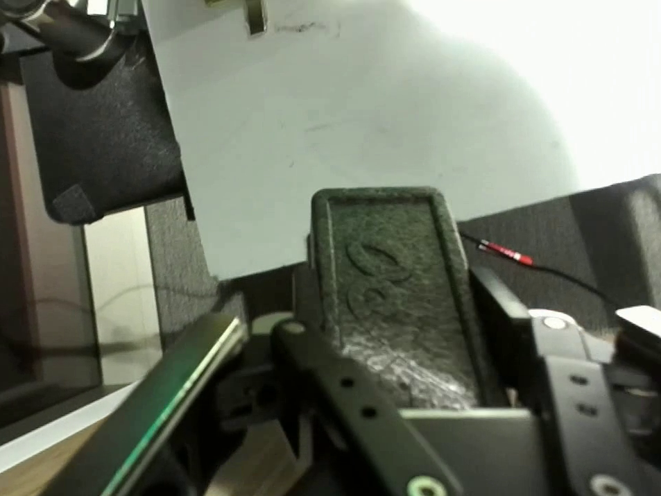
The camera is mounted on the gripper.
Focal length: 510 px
- The spot at pixel (x=270, y=200) is it farther from camera than the spot at pixel (x=71, y=157)? Reply YES or NO.
- NO
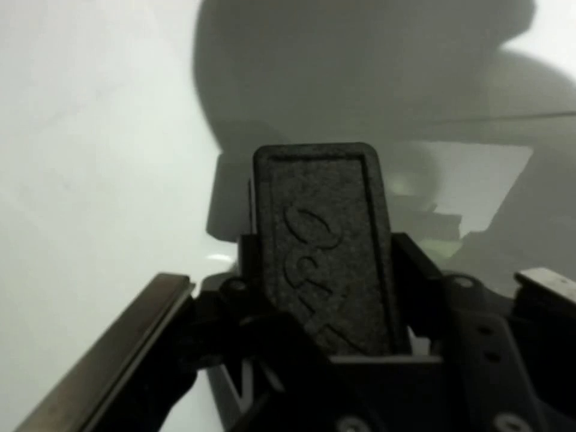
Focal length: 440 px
- The spot at pixel (x=7, y=164) is it farther from camera than the spot at pixel (x=467, y=309)? Reply YES or NO.
- YES
